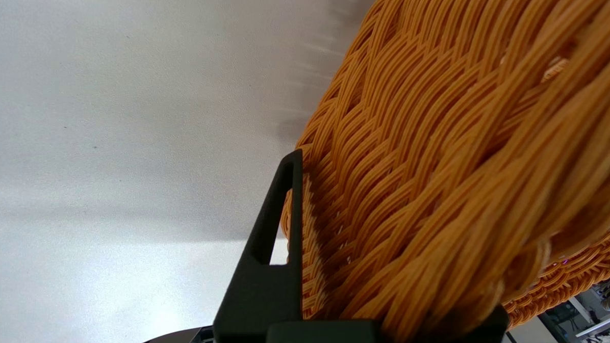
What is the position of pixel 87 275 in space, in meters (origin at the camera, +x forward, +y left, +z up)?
(0.193, 0.126, -0.061)

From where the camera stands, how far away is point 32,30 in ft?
0.345

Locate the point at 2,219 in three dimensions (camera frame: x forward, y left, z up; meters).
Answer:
(0.149, 0.133, -0.021)

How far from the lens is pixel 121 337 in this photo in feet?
0.840

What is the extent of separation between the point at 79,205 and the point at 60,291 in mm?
77

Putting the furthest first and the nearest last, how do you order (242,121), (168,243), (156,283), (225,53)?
(156,283) > (168,243) > (242,121) > (225,53)

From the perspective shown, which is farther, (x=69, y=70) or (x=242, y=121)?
(x=242, y=121)

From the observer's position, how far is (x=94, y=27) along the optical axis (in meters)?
0.110

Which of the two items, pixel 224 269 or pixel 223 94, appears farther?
pixel 224 269

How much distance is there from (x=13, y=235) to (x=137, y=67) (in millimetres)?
106

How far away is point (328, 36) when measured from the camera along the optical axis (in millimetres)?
138

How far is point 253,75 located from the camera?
139 mm

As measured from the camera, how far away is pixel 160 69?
0.126m

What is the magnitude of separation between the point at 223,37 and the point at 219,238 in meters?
0.126

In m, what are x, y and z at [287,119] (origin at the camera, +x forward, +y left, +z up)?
(0.161, 0.008, 0.025)

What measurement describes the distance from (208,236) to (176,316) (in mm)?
103

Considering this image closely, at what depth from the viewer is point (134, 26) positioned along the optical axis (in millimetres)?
113

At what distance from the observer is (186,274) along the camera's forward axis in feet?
0.735

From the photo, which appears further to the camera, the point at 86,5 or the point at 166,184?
the point at 166,184

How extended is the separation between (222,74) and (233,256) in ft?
0.448

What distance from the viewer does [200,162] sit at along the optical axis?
16.2 cm

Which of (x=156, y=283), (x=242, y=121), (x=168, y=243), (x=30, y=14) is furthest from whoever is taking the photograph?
(x=156, y=283)
